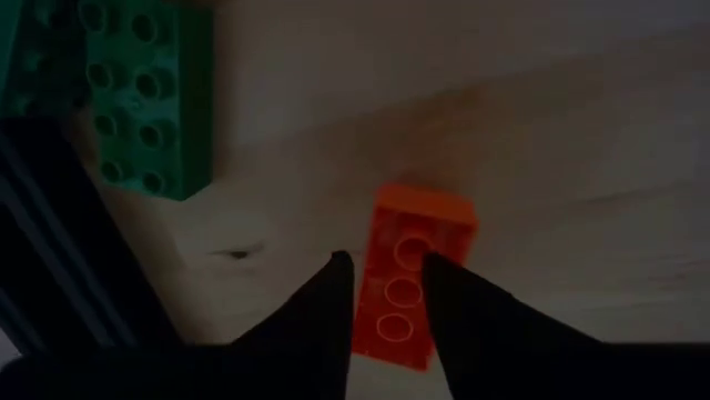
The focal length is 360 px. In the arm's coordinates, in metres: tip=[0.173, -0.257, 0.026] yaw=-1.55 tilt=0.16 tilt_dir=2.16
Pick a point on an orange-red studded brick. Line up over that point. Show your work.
Orange-red studded brick: pixel (409, 272)
Where the gripper would land: (391, 260)
Offset right in the image ≈ 0.006 m
Offset up in the image ≈ -0.003 m
Image right, in the arm's axes = (cos(yaw), sin(yaw)) = (cos(-1.55), sin(-1.55)) = (0.021, -1.000)
Image up, in the arm's axes = (-sin(yaw), cos(yaw)) = (1.000, 0.021)
Move = offset right × image right + offset up × image up = 0.006 × (0.021, -1.000) + (-0.003) × (1.000, 0.021) = (-0.003, -0.006) m
Goal = tip + move = (0.173, -0.257) + (-0.003, -0.006) = (0.170, -0.263) m
Length of the move = √((-0.003)² + (-0.006)²) = 0.007 m
Lined up before moving (within 0.02 m)? 0.007 < 0.02, so yes
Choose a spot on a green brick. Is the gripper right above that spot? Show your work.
Green brick: pixel (145, 100)
Where the gripper would land: (391, 260)
Offset right in the image ≈ -0.080 m
Offset up in the image ≈ 0.046 m
Image right, in the arm's axes = (cos(yaw), sin(yaw)) = (cos(-1.55), sin(-1.55)) = (0.021, -1.000)
Image up, in the arm's axes = (-sin(yaw), cos(yaw)) = (1.000, 0.021)
Move = offset right × image right + offset up × image up = -0.080 × (0.021, -1.000) + 0.046 × (1.000, 0.021) = (0.044, 0.081) m
Goal = tip + move = (0.173, -0.257) + (0.044, 0.081) = (0.217, -0.176) m
Length of the move = √(0.044² + 0.081²) = 0.092 m
Lined up (within 0.02 m)? 0.092 ≥ 0.02, so no
